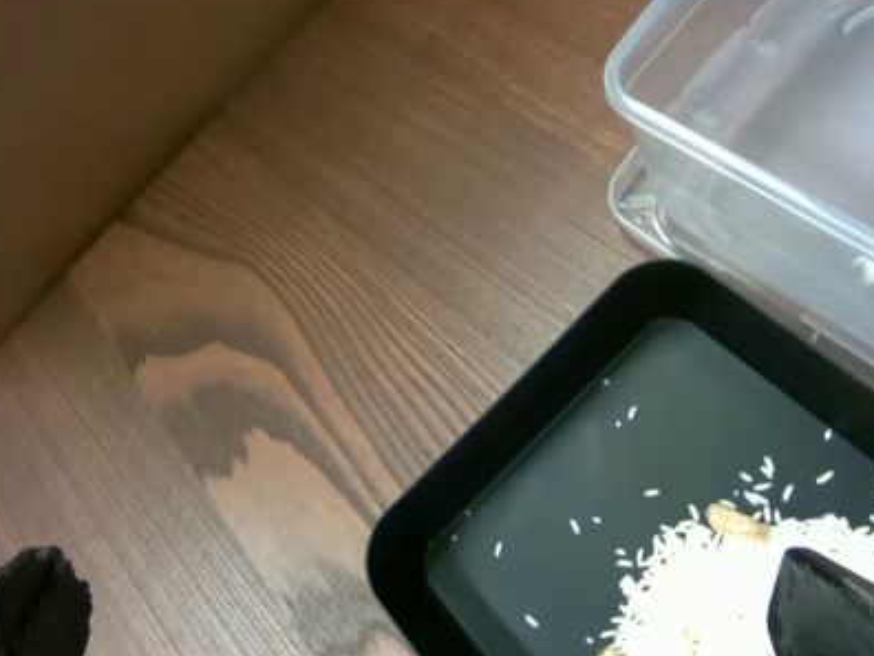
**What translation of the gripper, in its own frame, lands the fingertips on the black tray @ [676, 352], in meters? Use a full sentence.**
Measured from the fingertips in the gripper's frame, the black tray @ [676, 352] lies 0.110 meters to the right, 0.076 meters down and 0.212 meters forward.

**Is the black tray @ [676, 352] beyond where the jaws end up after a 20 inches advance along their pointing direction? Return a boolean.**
False

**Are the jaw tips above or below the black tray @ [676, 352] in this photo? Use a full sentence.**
The jaw tips appear below the black tray @ [676, 352] in the photo.

